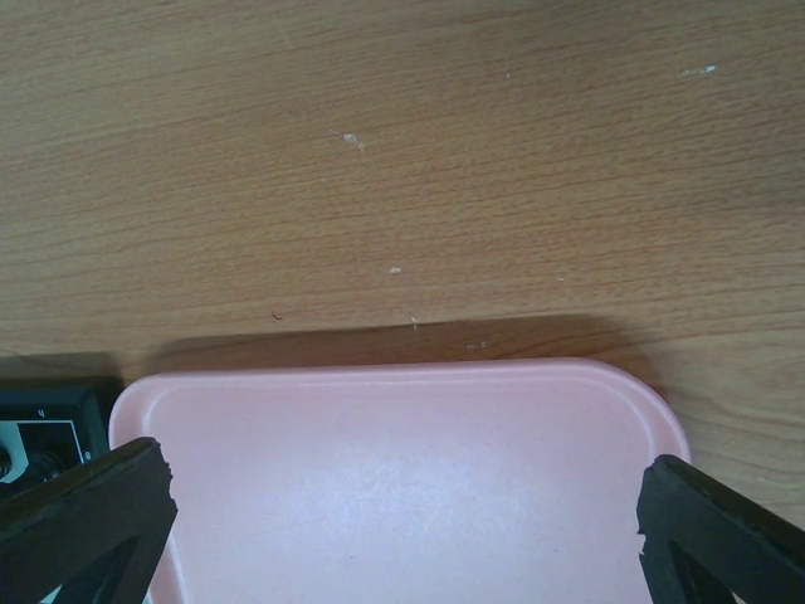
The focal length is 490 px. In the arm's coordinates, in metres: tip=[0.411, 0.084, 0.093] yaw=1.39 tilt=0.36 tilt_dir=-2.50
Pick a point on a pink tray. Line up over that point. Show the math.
Pink tray: pixel (462, 483)
Spot straight below the gripper: (467, 363)
Gap right in the picture: about -0.002 m
Gap up in the picture: about -0.050 m
Picture right, in the arm's axes = (cos(yaw), sin(yaw)) = (cos(1.39), sin(1.39)) = (0.180, 0.984)
Picture up, in the arm's axes = (-sin(yaw), cos(yaw)) = (-0.984, 0.180)
Move = gap right * picture right + gap up * picture up = -0.002 * (0.180, 0.984) + (-0.050) * (-0.984, 0.180) = (0.049, -0.011) m
New position = tip + move = (0.411, 0.084) + (0.049, -0.011) = (0.460, 0.073) m
Length of the move = sqrt(0.049^2 + (-0.011)^2) = 0.050 m
Already lined up (within 0.02 m)? 0.050 >= 0.02, so no
